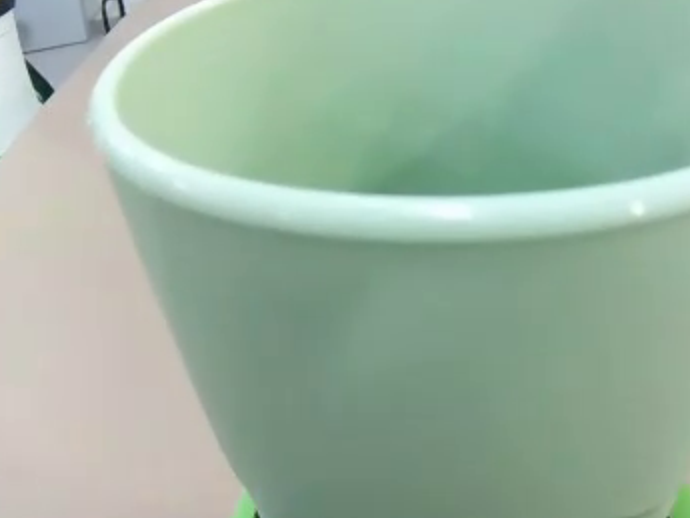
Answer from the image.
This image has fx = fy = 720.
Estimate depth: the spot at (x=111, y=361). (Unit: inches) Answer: 11.2 inches.
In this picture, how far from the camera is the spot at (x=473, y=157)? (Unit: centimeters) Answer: 12.0 centimeters.
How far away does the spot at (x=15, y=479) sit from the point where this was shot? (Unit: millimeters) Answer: 236 millimeters.
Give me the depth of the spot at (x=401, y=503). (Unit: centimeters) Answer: 7.2 centimeters.
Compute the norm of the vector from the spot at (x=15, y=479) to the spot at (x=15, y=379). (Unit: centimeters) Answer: 5.5 centimeters.
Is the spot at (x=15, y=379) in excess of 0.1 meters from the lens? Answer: Yes.
